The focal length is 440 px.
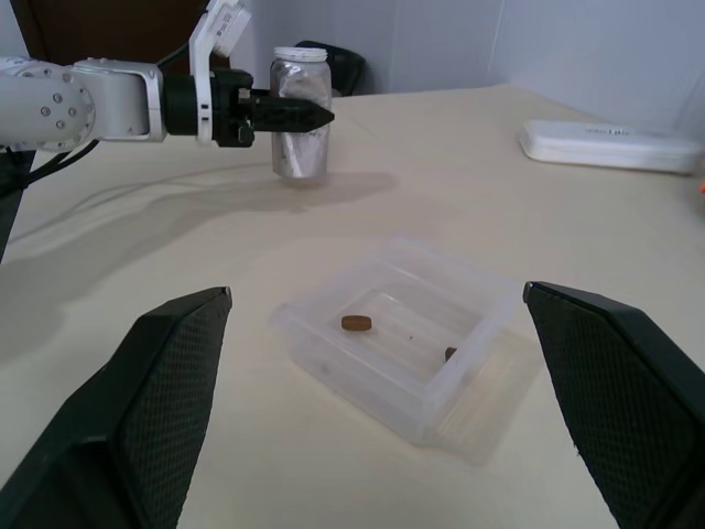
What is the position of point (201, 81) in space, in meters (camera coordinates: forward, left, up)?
(0.329, 0.111, 0.138)

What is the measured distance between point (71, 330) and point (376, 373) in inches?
7.56

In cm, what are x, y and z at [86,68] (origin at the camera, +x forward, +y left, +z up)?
(30.2, 18.3, 13.6)

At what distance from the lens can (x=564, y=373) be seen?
8.5cm

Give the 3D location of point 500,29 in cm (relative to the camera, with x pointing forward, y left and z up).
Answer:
(79.8, -28.9, 43.2)

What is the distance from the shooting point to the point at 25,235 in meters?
0.348

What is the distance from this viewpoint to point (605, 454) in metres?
0.071

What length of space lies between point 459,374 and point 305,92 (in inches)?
10.71

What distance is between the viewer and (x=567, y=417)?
0.083m

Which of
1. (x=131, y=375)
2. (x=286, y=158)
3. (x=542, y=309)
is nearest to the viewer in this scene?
(x=131, y=375)

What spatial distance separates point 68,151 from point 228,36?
5.74 inches

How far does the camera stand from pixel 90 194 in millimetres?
405

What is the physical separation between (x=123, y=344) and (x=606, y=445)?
0.081m

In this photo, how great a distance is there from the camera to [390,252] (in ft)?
1.117

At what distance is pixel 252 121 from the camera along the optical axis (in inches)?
14.02

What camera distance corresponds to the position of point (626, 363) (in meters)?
0.067

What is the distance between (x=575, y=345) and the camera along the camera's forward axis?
0.081 metres

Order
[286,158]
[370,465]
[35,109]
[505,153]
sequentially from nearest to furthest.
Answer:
1. [370,465]
2. [35,109]
3. [286,158]
4. [505,153]

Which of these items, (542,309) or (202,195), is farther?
(202,195)

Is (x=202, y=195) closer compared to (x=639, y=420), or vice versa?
(x=639, y=420)

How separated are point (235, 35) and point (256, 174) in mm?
143

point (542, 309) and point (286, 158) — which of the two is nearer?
point (542, 309)
